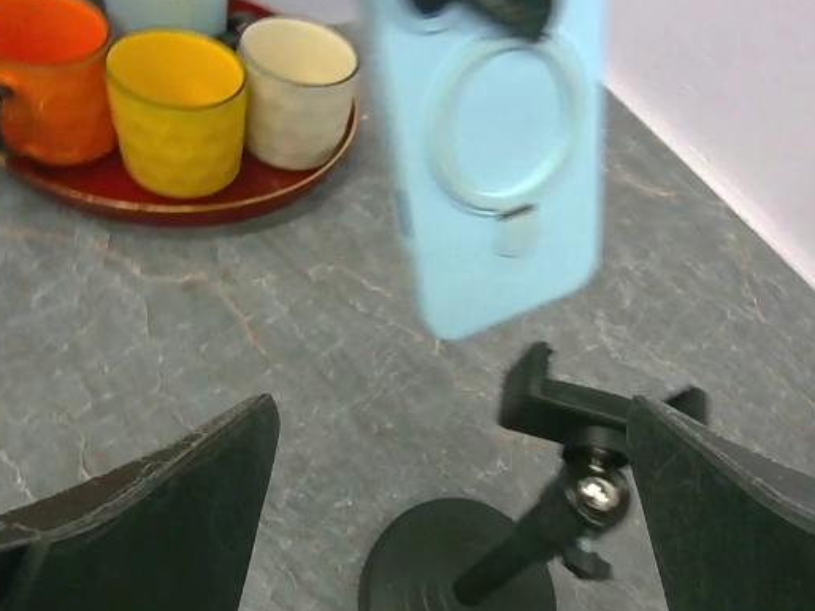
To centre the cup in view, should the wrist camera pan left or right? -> left
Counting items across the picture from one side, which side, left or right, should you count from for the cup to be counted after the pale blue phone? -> right
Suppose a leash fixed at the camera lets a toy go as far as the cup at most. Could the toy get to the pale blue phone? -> yes
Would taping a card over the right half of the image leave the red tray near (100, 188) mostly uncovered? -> yes
